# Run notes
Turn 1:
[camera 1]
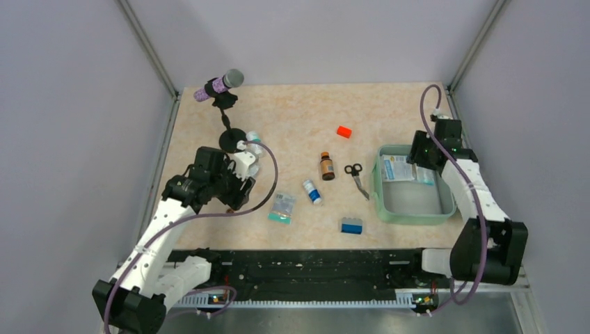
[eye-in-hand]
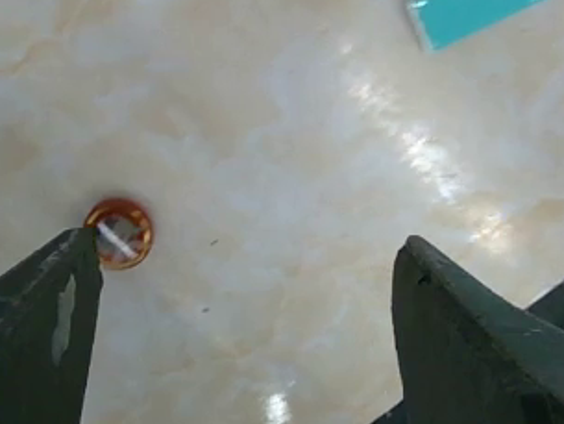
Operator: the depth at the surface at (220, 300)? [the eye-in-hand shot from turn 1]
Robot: Somewhere near 0.305 m.
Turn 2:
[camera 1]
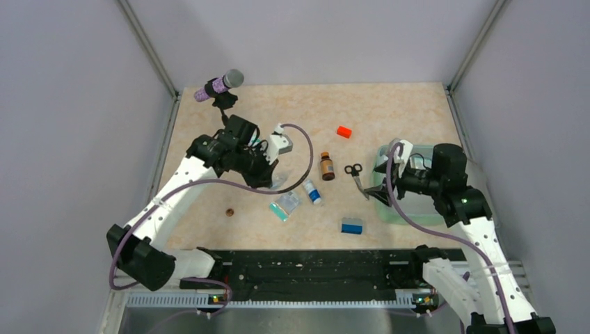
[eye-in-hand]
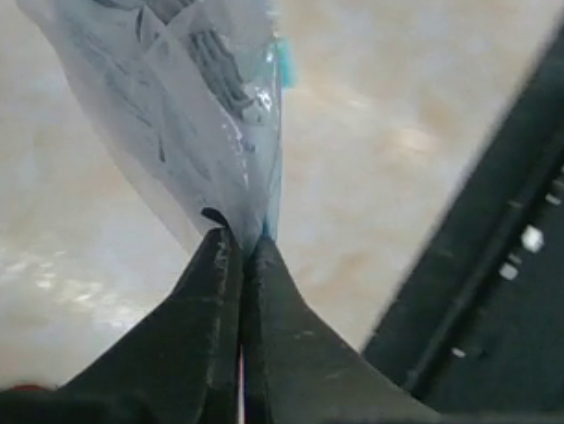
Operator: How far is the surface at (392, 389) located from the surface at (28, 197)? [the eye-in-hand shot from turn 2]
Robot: 0.272 m or so.
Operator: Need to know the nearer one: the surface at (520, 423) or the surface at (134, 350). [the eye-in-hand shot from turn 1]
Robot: The surface at (520, 423).
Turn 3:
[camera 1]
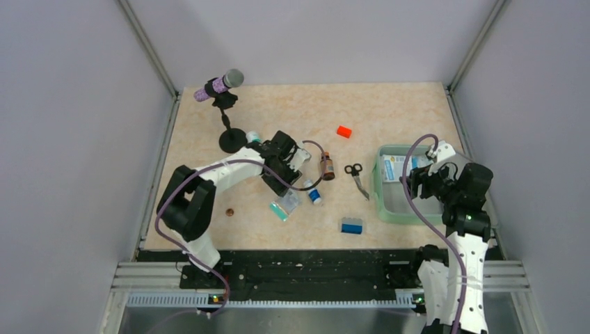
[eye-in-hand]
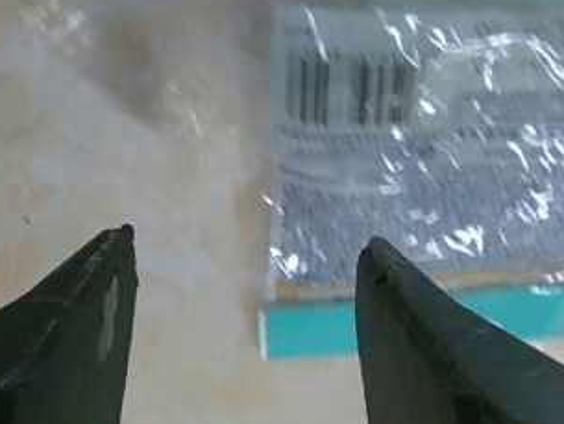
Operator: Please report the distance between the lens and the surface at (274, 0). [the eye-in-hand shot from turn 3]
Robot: Roughly 0.151 m.
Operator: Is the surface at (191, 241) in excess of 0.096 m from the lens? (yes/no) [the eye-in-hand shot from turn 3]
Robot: Yes
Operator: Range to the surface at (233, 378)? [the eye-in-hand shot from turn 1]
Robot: 0.315 m, roughly.
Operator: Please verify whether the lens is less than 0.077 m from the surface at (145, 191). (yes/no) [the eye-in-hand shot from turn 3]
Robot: No
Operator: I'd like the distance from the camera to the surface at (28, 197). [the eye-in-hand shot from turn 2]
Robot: Maybe 0.325 m.
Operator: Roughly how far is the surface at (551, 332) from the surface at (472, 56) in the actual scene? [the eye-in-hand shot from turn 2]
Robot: Around 0.139 m, point to point.
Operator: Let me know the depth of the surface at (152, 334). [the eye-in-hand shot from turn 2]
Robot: I'd estimate 0.096 m.
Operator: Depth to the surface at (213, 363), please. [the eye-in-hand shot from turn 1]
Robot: 0.313 m, roughly.
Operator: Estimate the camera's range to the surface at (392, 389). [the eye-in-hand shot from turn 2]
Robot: 0.079 m from the camera.
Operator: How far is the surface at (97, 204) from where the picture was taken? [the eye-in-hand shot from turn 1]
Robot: The camera is 0.292 m from the surface at (97, 204).
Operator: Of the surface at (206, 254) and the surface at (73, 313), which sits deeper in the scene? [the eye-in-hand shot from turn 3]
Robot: The surface at (206, 254) is farther.
